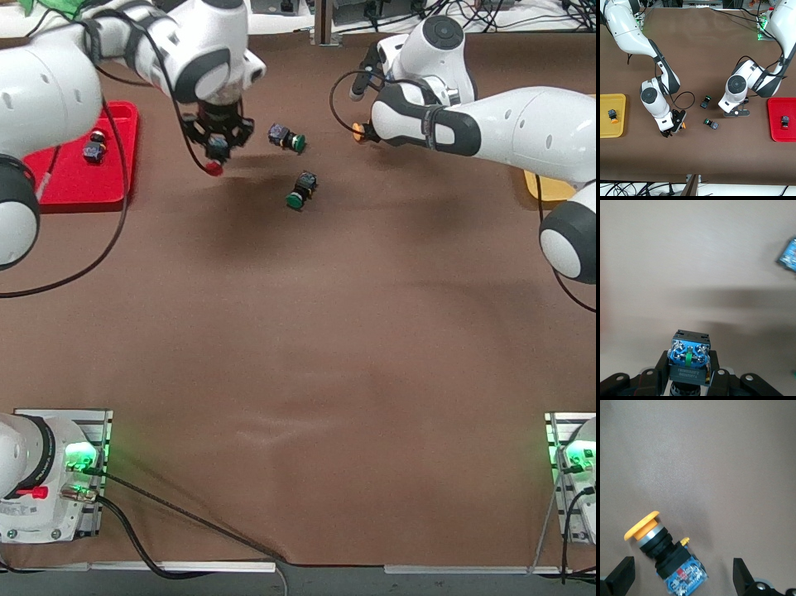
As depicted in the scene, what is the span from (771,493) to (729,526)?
6.5 centimetres

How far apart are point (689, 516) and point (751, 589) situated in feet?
0.311

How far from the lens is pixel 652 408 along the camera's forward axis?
18.9cm

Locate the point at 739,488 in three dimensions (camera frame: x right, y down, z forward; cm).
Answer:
(4.7, -1.1, 19.3)

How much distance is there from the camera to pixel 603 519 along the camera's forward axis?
0.541 ft

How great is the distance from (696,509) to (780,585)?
125 millimetres

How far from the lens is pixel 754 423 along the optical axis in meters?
0.206

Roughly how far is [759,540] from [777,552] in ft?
0.084

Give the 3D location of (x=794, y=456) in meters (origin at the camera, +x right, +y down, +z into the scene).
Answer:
(0.120, -0.052, 0.210)

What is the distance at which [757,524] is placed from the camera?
19.0 centimetres

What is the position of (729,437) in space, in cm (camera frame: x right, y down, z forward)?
(3.7, -7.0, 19.9)

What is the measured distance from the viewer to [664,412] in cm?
19.0

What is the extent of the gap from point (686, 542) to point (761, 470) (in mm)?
120

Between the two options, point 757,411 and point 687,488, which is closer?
point 687,488

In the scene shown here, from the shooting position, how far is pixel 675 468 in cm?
18.4

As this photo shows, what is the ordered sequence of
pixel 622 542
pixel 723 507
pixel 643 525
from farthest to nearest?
pixel 723 507 > pixel 622 542 > pixel 643 525

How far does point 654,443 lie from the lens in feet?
0.603

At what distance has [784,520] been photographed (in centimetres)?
19.6

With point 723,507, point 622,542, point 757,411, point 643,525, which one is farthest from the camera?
point 757,411

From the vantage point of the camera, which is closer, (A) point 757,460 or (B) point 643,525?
(B) point 643,525

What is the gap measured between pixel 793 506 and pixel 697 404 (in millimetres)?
165

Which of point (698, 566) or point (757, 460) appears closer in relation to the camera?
point (698, 566)

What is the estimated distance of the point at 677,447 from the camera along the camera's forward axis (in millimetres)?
187
